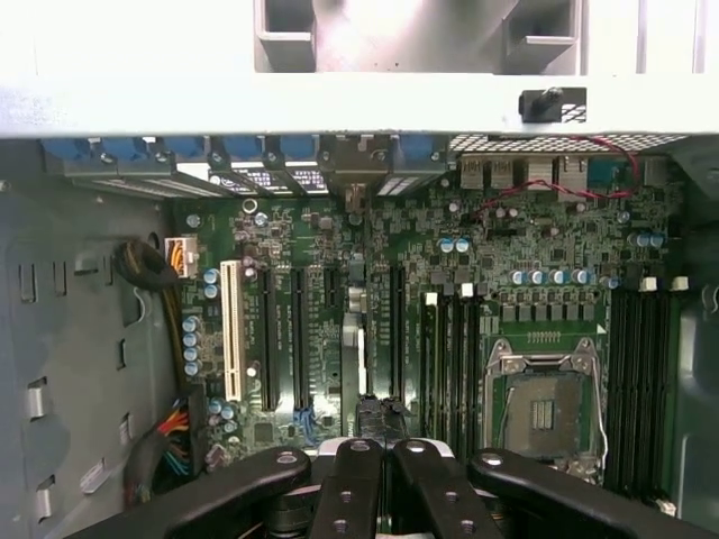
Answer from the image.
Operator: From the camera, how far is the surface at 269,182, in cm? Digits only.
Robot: 20.8
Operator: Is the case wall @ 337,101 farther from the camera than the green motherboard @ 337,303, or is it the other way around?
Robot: green motherboard
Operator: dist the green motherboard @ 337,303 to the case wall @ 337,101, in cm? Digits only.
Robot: 16.7
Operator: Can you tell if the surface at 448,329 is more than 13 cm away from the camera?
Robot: yes
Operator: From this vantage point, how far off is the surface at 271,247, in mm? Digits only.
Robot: 276
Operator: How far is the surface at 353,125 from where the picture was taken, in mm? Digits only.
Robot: 123
